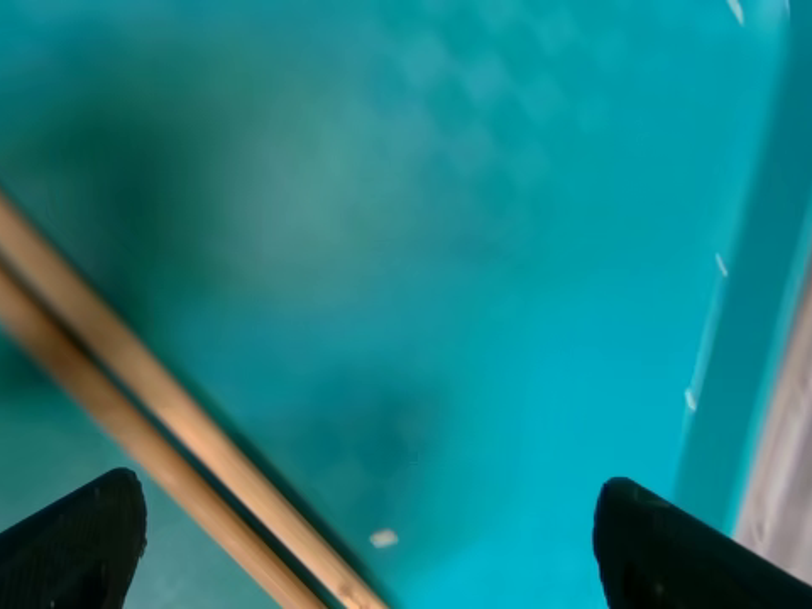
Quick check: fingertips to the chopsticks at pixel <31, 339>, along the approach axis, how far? 30 mm.
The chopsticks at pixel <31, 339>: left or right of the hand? Left.
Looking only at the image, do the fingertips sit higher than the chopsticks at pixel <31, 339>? No.
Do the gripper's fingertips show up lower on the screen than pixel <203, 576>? No.
